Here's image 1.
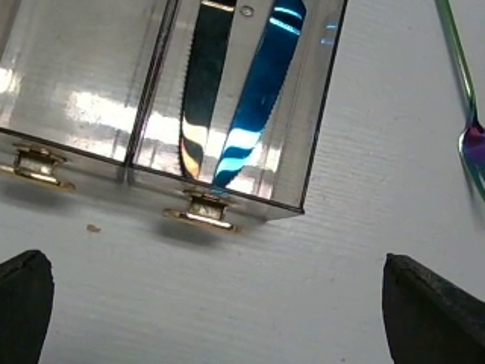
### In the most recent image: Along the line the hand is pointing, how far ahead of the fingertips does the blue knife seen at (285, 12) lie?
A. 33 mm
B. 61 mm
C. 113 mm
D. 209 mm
D. 209 mm

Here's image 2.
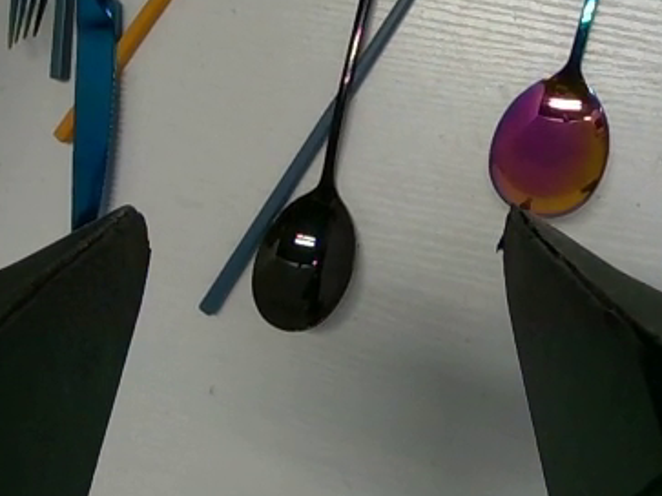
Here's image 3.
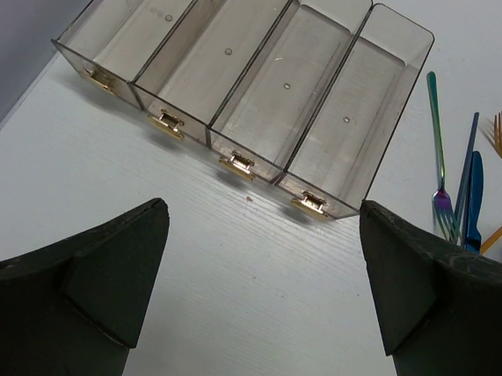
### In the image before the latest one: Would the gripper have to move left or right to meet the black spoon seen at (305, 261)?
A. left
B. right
A. left

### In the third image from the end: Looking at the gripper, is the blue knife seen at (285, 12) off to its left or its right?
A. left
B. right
B. right

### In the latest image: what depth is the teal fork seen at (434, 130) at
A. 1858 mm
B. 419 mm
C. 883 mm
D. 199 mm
B. 419 mm

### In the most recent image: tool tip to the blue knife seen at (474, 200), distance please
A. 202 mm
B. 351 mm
B. 351 mm

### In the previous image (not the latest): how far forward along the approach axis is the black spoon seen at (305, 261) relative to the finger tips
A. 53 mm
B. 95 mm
A. 53 mm

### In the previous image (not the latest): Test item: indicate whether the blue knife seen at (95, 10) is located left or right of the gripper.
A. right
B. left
B. left

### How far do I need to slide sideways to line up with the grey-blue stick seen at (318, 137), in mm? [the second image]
9 mm left

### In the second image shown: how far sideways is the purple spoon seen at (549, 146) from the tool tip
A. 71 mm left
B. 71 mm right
B. 71 mm right

